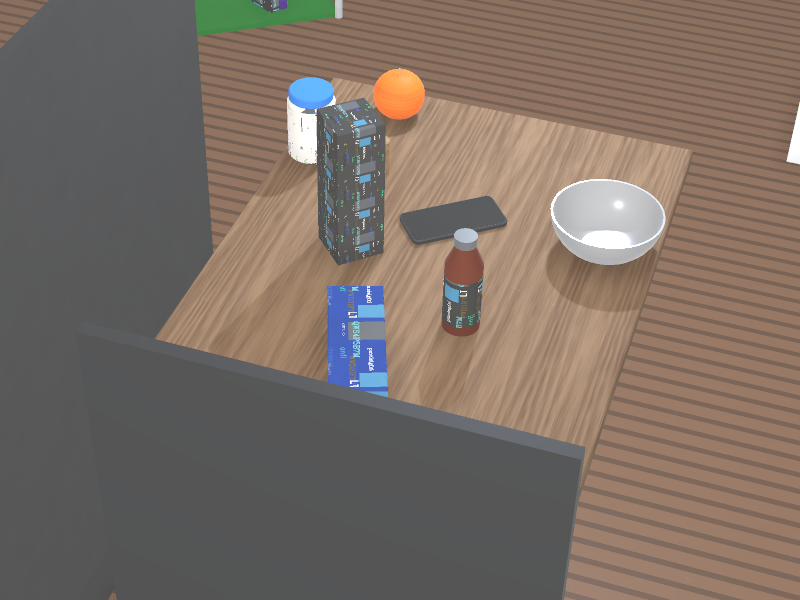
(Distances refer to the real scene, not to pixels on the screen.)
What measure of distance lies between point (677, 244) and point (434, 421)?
1.94m

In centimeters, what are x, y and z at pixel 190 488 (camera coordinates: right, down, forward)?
(-25.9, 23.3, 192.0)

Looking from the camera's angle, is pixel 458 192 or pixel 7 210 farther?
pixel 458 192

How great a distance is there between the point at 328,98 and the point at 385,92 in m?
0.14

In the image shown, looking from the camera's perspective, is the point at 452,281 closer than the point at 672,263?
Yes

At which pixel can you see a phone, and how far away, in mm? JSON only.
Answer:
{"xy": [452, 219], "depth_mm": 2207}

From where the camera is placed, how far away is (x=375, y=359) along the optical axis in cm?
188.4

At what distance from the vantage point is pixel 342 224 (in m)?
2.09

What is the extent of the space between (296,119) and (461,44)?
1.98 meters

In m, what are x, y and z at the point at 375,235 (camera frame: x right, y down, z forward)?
(-0.034, -0.088, 2.132)

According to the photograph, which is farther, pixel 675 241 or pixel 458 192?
pixel 675 241

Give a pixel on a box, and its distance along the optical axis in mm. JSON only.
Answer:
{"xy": [351, 180], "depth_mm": 2052}

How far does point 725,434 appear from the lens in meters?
3.08

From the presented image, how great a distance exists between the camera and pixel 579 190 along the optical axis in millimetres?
2198

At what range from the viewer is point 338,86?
2.48 metres

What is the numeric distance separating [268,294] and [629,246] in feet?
1.60

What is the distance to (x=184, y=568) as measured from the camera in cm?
202.9

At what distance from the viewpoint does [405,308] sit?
6.796 ft

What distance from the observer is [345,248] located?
83.54 inches
